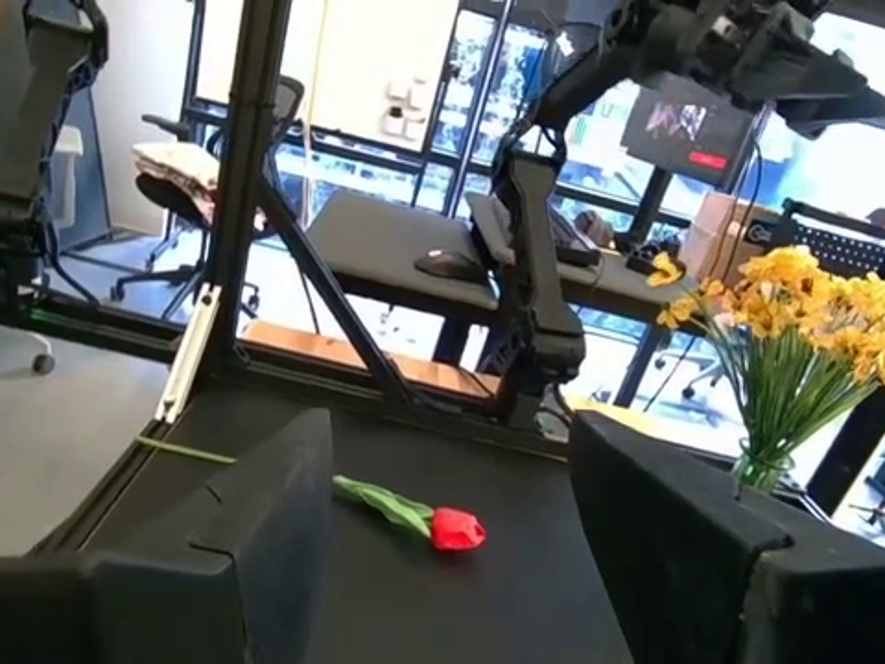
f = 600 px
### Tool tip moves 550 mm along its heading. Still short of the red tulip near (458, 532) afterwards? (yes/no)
No.

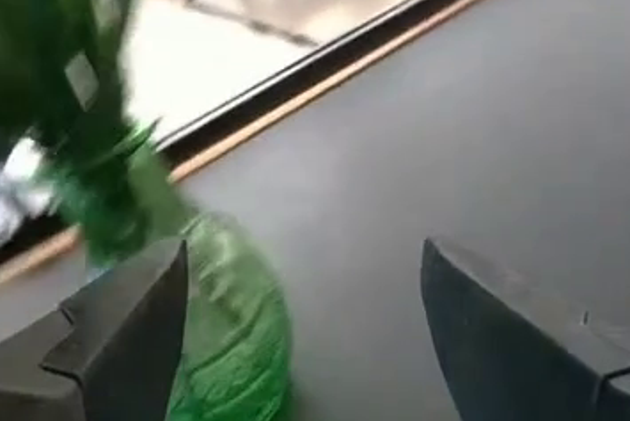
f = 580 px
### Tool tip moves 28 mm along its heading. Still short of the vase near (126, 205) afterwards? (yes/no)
Yes.

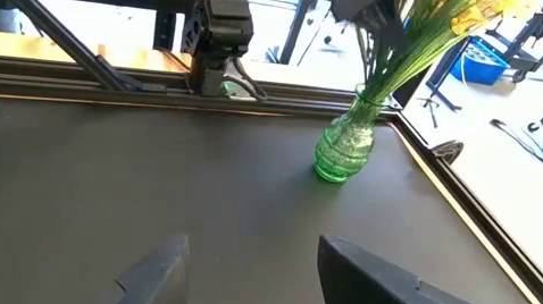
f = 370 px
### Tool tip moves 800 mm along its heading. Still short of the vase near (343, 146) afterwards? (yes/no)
No.

